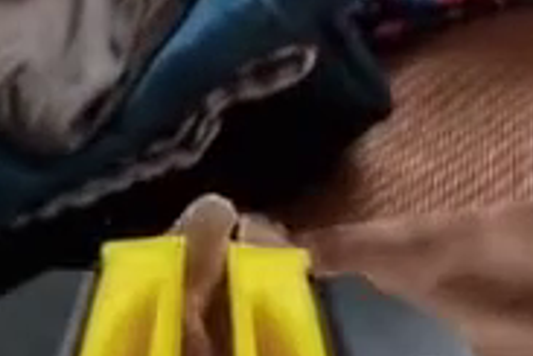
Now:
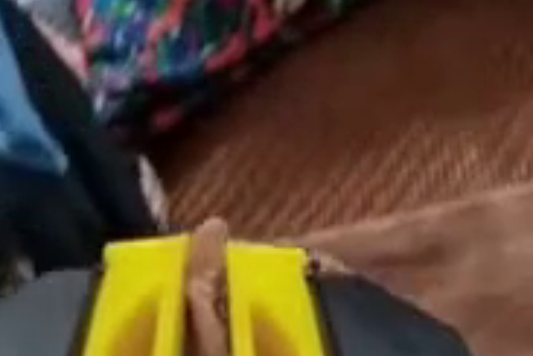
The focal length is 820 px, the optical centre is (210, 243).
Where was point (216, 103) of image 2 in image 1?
[431, 28]
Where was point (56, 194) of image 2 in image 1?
[359, 7]
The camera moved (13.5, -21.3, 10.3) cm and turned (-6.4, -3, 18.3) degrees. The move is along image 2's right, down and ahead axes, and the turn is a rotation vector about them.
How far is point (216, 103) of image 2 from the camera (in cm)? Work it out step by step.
In image 1: (431, 28)
Lens distortion: too large to triangulate
Depth by eye ≈ 52.6 cm
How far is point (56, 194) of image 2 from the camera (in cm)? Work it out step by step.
In image 1: (359, 7)
Lens distortion: too large to triangulate
Depth by eye ≈ 39.0 cm
